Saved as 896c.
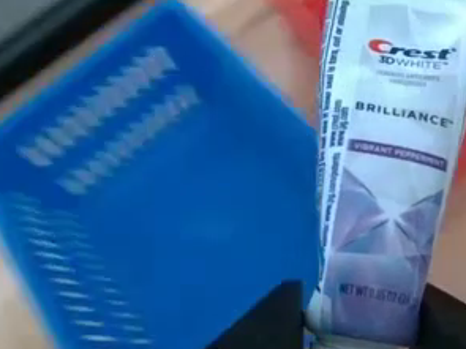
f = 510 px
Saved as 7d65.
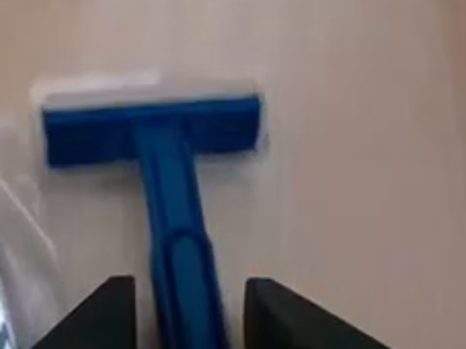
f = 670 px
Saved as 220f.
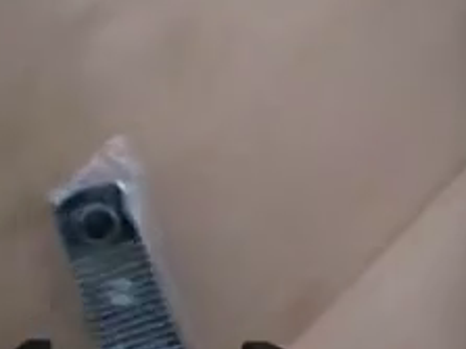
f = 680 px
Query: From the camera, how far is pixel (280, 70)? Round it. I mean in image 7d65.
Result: The camera is 14 centimeters from pixel (280, 70).
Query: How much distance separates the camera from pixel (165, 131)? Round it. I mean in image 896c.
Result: That's 27 centimeters.
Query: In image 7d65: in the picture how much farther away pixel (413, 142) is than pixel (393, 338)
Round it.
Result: by 2 centimeters
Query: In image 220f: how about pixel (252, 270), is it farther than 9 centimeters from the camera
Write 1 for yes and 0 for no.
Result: 1
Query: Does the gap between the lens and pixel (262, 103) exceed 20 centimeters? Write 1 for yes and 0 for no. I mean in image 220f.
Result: 0
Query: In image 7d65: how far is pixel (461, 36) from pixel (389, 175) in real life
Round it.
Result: 4 centimeters or so.
